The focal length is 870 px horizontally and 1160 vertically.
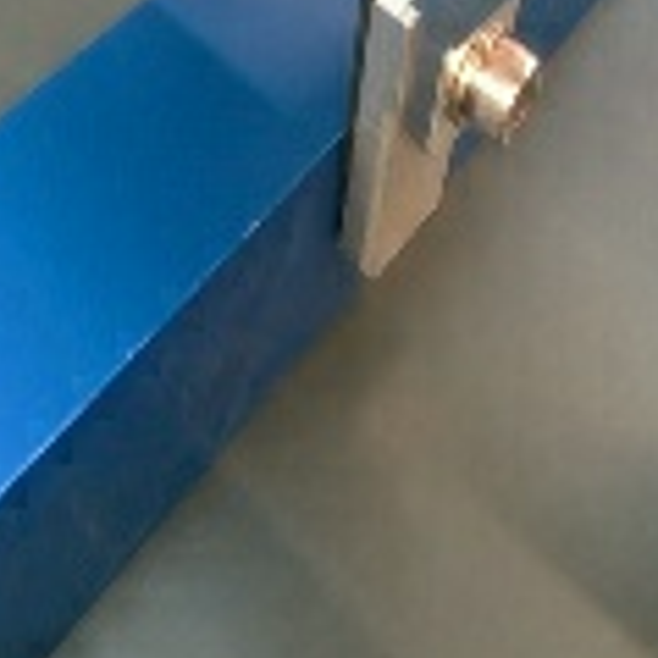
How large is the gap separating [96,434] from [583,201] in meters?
0.102

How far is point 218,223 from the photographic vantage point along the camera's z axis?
0.130 metres

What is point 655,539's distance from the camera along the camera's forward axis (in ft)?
0.461

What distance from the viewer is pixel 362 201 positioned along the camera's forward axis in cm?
14.1

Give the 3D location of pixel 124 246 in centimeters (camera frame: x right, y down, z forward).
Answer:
(-3.0, -0.9, 12.6)

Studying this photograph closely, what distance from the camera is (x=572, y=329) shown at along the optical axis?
6.22 inches

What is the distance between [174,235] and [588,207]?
85 millimetres

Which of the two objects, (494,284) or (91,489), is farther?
(494,284)

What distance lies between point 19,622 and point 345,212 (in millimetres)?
71

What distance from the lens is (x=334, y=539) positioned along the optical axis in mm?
136

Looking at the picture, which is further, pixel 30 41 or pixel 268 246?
pixel 30 41

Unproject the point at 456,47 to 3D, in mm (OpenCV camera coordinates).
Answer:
(18, -30, 123)

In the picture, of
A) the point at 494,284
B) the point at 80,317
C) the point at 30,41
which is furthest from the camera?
the point at 30,41

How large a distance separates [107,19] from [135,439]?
91 mm

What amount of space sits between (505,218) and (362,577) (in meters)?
0.064

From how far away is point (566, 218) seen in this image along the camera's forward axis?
0.559ft

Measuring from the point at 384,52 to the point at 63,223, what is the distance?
51mm

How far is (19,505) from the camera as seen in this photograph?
11.1 centimetres

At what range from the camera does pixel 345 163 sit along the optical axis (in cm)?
14.4

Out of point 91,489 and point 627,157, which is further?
point 627,157

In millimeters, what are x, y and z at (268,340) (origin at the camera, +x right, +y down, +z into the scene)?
(-11, 1, 152)

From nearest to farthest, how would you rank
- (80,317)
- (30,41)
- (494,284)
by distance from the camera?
(80,317)
(494,284)
(30,41)

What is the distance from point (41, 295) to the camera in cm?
12.0
